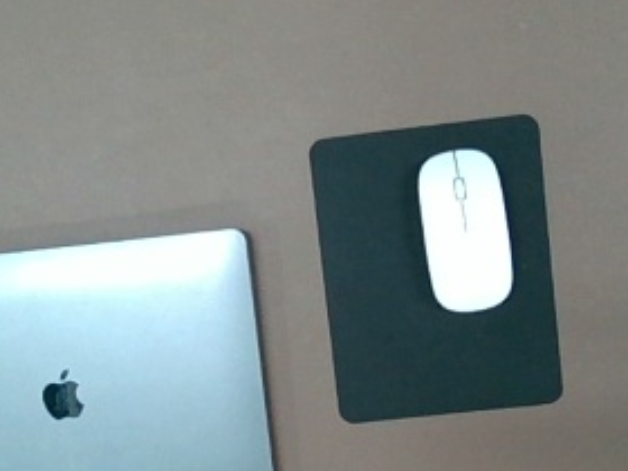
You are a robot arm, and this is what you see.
<question>Select the object that is smaller in real life: the silver laptop or the mouse.</question>
<answer>The mouse</answer>
<question>Getting the mouse to the silver laptop means moving it which way on screen, right or left?</question>
<answer>Left</answer>
<question>Down or up in the picture: which way must the silver laptop go to end up at the mouse?</question>
<answer>Up</answer>
